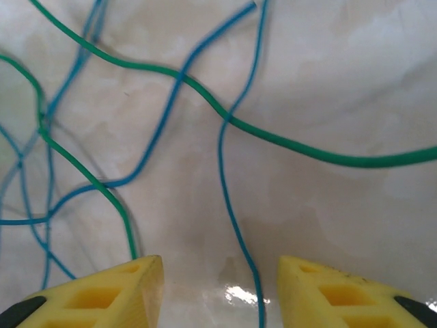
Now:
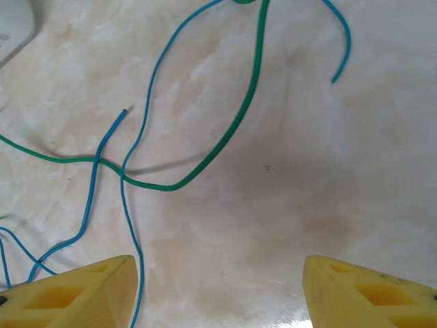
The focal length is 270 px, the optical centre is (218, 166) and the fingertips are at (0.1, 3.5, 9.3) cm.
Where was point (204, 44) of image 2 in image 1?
out of view
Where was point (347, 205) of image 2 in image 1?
out of view
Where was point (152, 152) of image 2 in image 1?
[283, 84]
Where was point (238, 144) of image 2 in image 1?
out of view
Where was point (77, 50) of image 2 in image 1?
out of view
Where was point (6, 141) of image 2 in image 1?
[45, 14]
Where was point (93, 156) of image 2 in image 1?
[174, 69]
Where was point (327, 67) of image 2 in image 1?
out of view
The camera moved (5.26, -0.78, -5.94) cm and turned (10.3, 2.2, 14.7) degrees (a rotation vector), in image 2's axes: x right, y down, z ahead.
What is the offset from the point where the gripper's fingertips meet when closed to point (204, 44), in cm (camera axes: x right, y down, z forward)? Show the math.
Match in image 1: out of view, so can't triangulate
Estimated depth ≈ 15.4 cm
Right of the camera = (x - centre x) * depth / focal length = (204 - 218) * 15.4 / 270 = -0.8 cm
Down from the camera = (y - centre y) * depth / focal length = (44 - 166) * 15.4 / 270 = -7.0 cm
Offset = (right, down, depth) - fingertips = (-0.8, -7.0, 15.4) - (0.1, 3.5, 9.3) = (-0.9, -10.5, 6.1) cm
Between the fingers? no
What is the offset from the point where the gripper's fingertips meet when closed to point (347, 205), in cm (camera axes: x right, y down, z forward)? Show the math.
Match in image 1: out of view, so can't triangulate
Estimated depth ≈ 12.4 cm
Right of the camera = (x - centre x) * depth / focal length = (347 - 218) * 12.4 / 270 = 5.9 cm
Down from the camera = (y - centre y) * depth / focal length = (205 - 166) * 12.4 / 270 = 1.8 cm
Offset = (right, down, depth) - fingertips = (5.9, 1.8, 12.4) - (0.1, 3.5, 9.3) = (5.8, -1.7, 3.1) cm
Between the fingers? no
